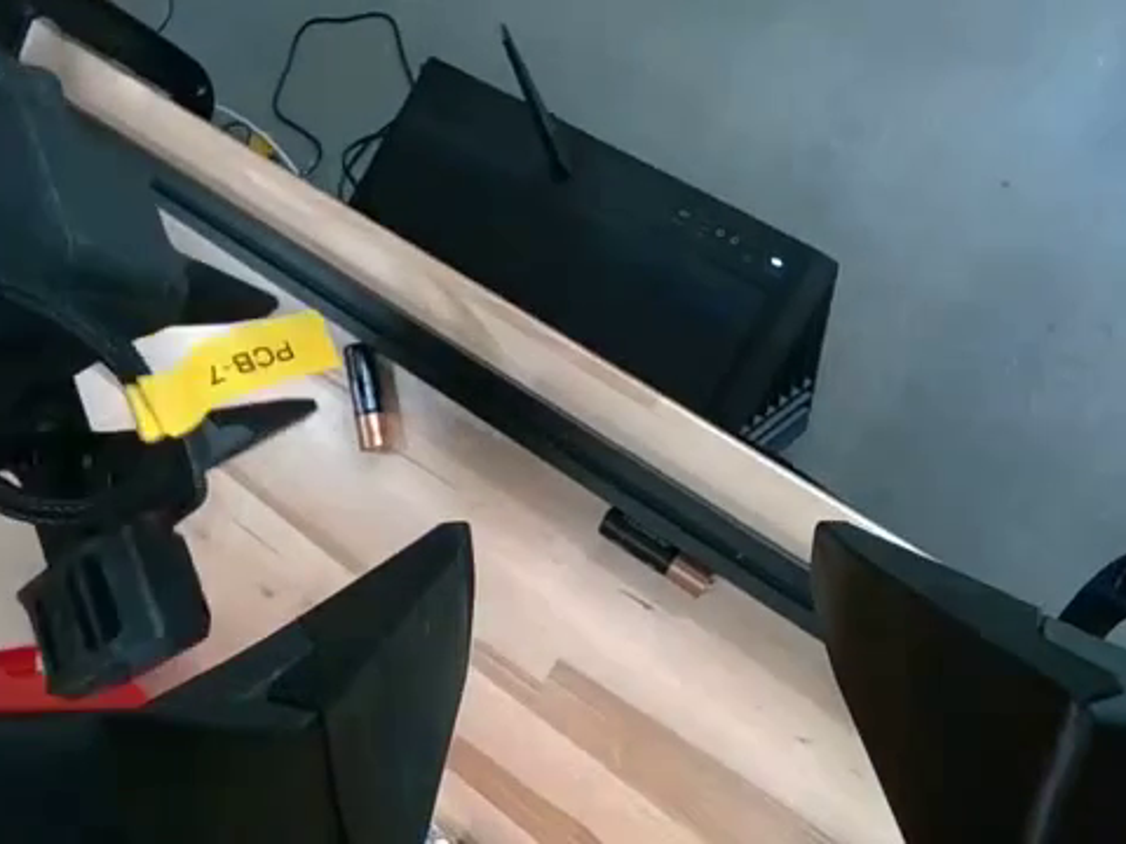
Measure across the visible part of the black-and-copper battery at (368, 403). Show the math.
Real size ≈ 4.9 cm
Endpoints: (358, 343), (376, 449)
Size in pixels = sqrt((376 - 358)^2 + (449 - 343)^2) = 108 px
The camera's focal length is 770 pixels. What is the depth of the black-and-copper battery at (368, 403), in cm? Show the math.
Distance from the camera = focal length * real size / size in pixels = 770 * 4.9 / 108 = 34.9 cm
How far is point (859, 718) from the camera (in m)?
0.092
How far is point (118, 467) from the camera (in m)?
0.204
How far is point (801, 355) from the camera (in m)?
0.694
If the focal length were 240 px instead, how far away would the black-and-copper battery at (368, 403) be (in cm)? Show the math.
Distance from the camera = focal length * real size / size in pixels = 240 * 4.9 / 108 = 10.9 cm
